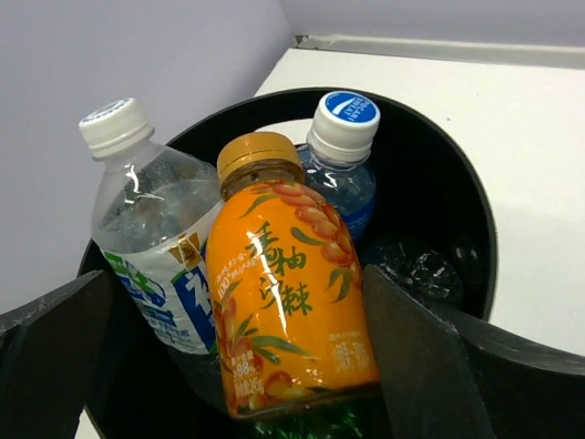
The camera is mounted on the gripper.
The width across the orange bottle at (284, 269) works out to 5.6cm.
